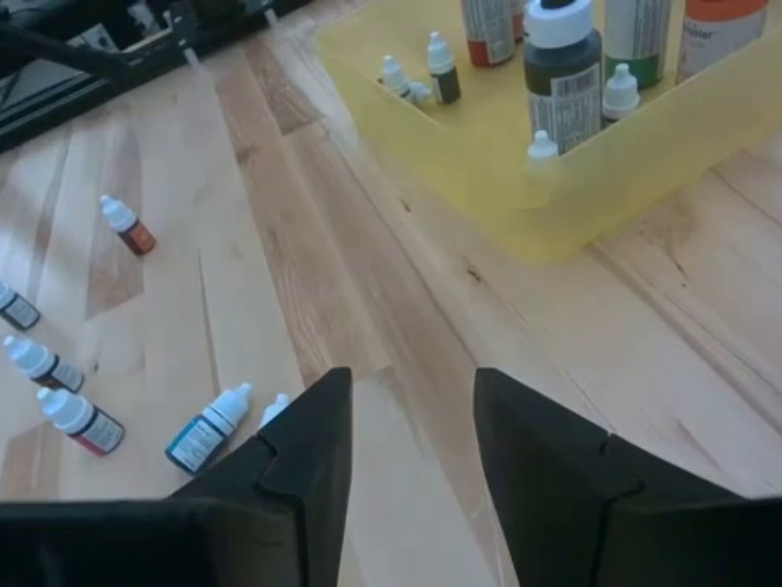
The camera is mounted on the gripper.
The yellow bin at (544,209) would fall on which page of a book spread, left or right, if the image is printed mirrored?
left
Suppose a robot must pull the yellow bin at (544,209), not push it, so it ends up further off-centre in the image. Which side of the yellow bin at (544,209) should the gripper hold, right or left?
right
